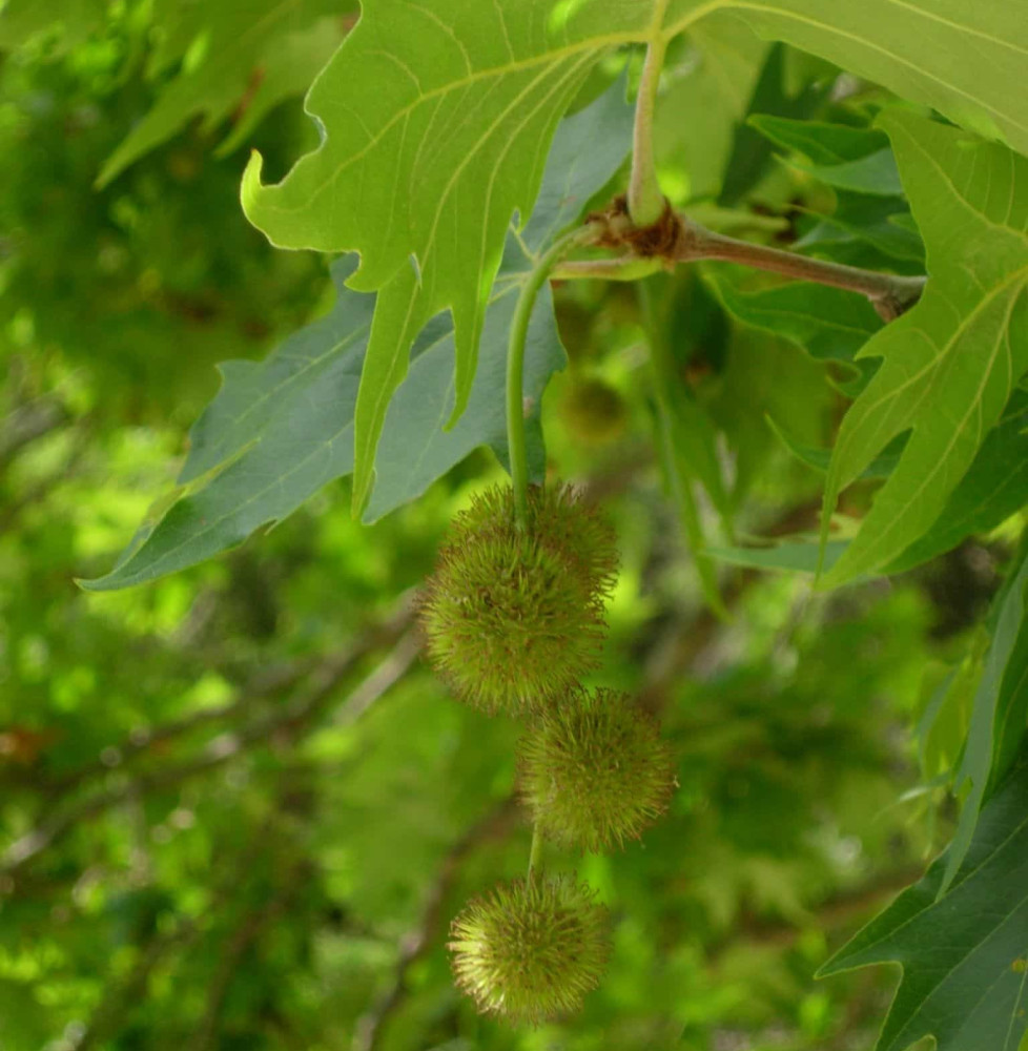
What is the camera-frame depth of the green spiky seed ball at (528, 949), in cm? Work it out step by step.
Opposite edges: (447, 946), (609, 946)
True size parallel to the image plane ≈ 2.3 cm
Size in pixels = 609 − 447 = 162 px
Focal length ≈ 2380 px
Distance = focal length × true size ÷ size in pixels = 2380 × 2.3 ÷ 162 = 33.8 cm
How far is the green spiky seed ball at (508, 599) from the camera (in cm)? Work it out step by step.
Opposite edges: (504, 485), (504, 711)
True size parallel to the image plane ≈ 3.1 cm
Size in pixels = 711 − 485 = 226 px
Distance = focal length × true size ÷ size in pixels = 2380 × 3.1 ÷ 226 = 32.6 cm
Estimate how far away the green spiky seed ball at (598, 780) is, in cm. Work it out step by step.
Opposite edges: (598, 690), (598, 851)
True size parallel to the image plane ≈ 2.3 cm
Size in pixels = 851 − 690 = 161 px
Distance = focal length × true size ÷ size in pixels = 2380 × 2.3 ÷ 161 = 34.0 cm
